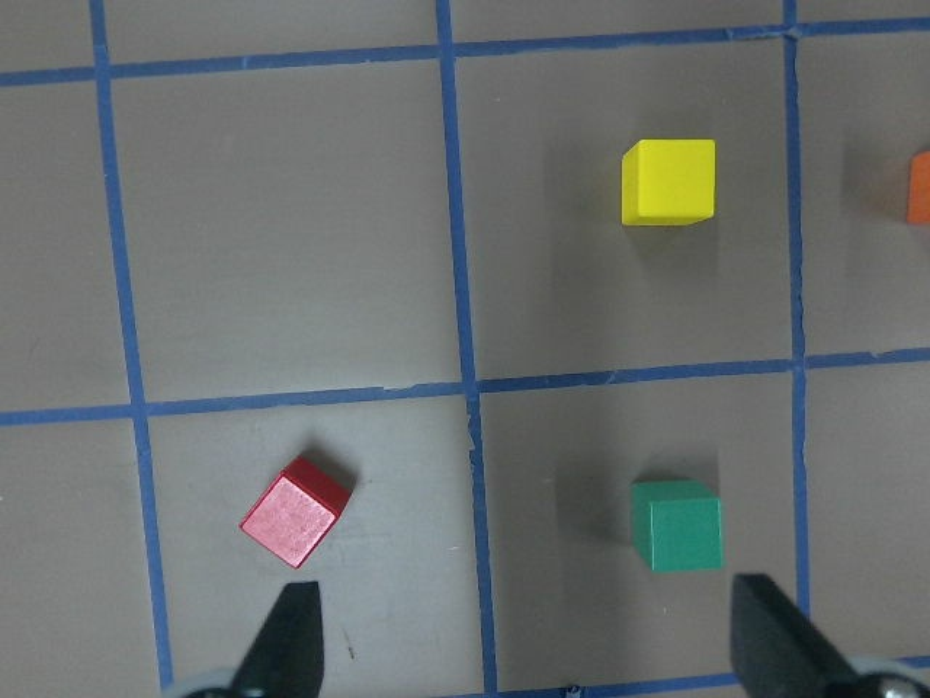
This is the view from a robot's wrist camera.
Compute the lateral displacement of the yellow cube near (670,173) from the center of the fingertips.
right by 12.1 cm
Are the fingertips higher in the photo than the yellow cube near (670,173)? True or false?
false
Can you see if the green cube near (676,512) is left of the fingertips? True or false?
false
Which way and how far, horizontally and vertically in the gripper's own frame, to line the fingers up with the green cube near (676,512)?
right by 13.1 cm, then down by 8.7 cm
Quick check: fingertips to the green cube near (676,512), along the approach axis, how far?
29.9 cm
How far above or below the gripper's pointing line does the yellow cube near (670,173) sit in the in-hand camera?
up by 14.4 cm
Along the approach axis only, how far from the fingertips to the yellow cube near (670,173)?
30.1 cm
